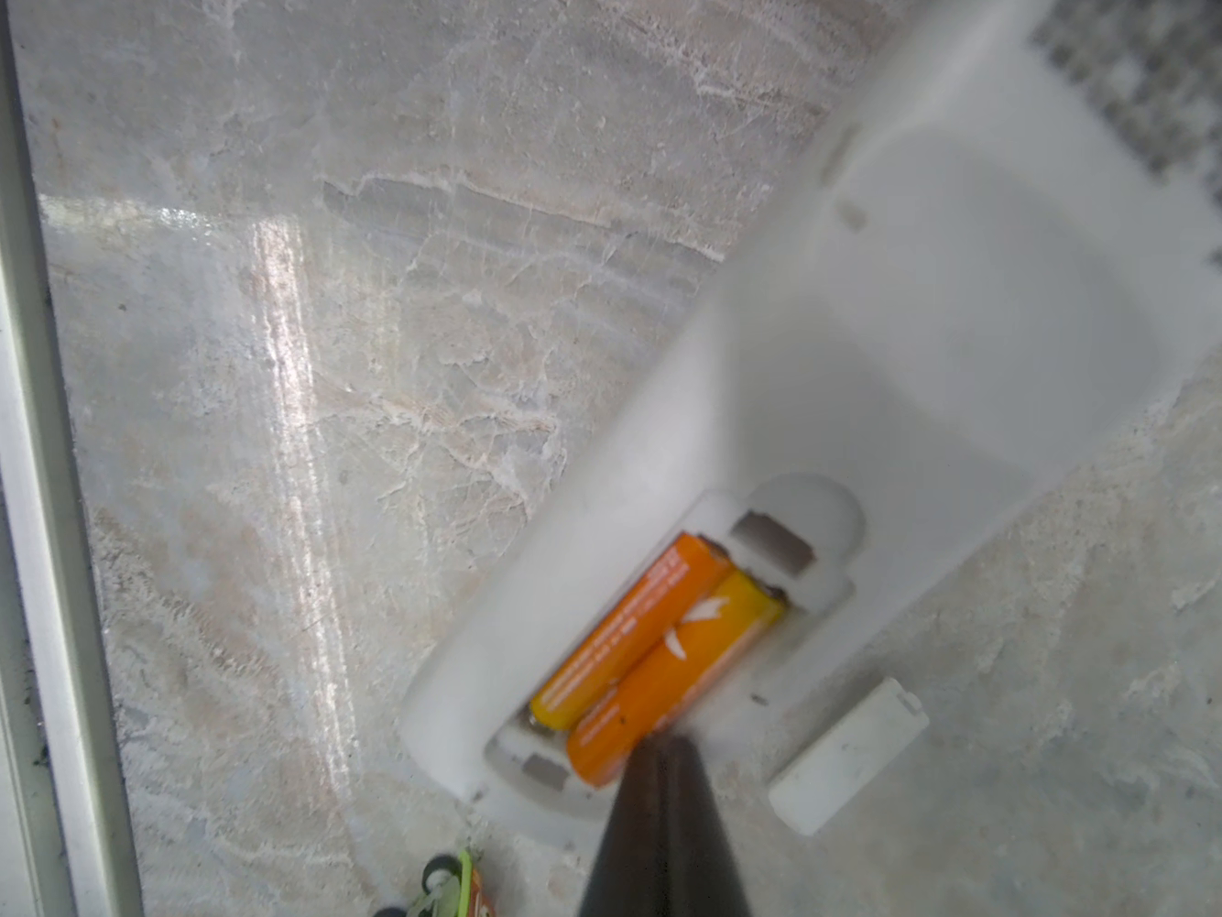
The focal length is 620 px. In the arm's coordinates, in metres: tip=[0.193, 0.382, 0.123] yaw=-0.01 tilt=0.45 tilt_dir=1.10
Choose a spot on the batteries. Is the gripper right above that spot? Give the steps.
Batteries: at (659, 635)
Going straight down, the gripper lands at: (587, 565)
Offset right in the image: about -0.001 m
Offset up in the image: about 0.024 m, after correcting for the viewing angle (in raw pixels, the point is below the landing spot)
Image right, in the arm's axes = (cos(yaw), sin(yaw)) = (cos(-0.01), sin(-0.01)) = (1.000, -0.010)
Image up, in the arm's axes = (-sin(yaw), cos(yaw)) = (0.010, 1.000)
Move = offset right * image right + offset up * image up = -0.001 * (1.000, -0.010) + 0.024 * (0.010, 1.000) = (-0.001, 0.024) m
New position = tip + move = (0.193, 0.382) + (-0.001, 0.024) = (0.192, 0.406) m
Length of the move = sqrt((-0.001)^2 + 0.024^2) = 0.024 m
Lined up (within 0.02 m)? 0.024 >= 0.02, so no
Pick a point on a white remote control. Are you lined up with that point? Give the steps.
White remote control: at (927, 330)
Going straight down, the gripper lands at: (587, 565)
Offset right in the image: about 0.023 m
Offset up in the image: about 0.061 m
Image right, in the arm's axes = (cos(yaw), sin(yaw)) = (cos(-0.01), sin(-0.01)) = (1.000, -0.010)
Image up, in the arm's axes = (-sin(yaw), cos(yaw)) = (0.010, 1.000)
Move = offset right * image right + offset up * image up = 0.023 * (1.000, -0.010) + 0.061 * (0.010, 1.000) = (0.024, 0.061) m
New position = tip + move = (0.193, 0.382) + (0.024, 0.061) = (0.217, 0.443) m
Length of the move = sqrt(0.024^2 + 0.061^2) = 0.066 m
Lined up (within 0.02 m)? 0.066 >= 0.02, so no
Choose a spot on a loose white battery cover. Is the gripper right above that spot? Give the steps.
Loose white battery cover: at (849, 754)
Going straight down, the gripper lands at: (587, 565)
Offset right in the image: about 0.091 m
Offset up in the image: about -0.066 m
Image right, in the arm's axes = (cos(yaw), sin(yaw)) = (cos(-0.01), sin(-0.01)) = (1.000, -0.010)
Image up, in the arm's axes = (-sin(yaw), cos(yaw)) = (0.010, 1.000)
Move = offset right * image right + offset up * image up = 0.091 * (1.000, -0.010) + (-0.066) * (0.010, 1.000) = (0.090, -0.067) m
New position = tip + move = (0.193, 0.382) + (0.090, -0.067) = (0.283, 0.315) m
Length of the move = sqrt(0.090^2 + (-0.067)^2) = 0.112 m
Lined up (within 0.02 m)? 0.112 >= 0.02, so no
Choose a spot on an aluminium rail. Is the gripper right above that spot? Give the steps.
Aluminium rail: at (22, 444)
Going straight down, the gripper lands at: (587, 565)
Offset right in the image: about -0.154 m
Offset up in the image: about 0.039 m
Image right, in the arm's axes = (cos(yaw), sin(yaw)) = (cos(-0.01), sin(-0.01)) = (1.000, -0.010)
Image up, in the arm's axes = (-sin(yaw), cos(yaw)) = (0.010, 1.000)
Move = offset right * image right + offset up * image up = -0.154 * (1.000, -0.010) + 0.039 * (0.010, 1.000) = (-0.154, 0.041) m
New position = tip + move = (0.193, 0.382) + (-0.154, 0.041) = (0.039, 0.423) m
Length of the move = sqrt((-0.154)^2 + 0.041^2) = 0.159 m
Lined up (within 0.02 m)? 0.159 >= 0.02, so no
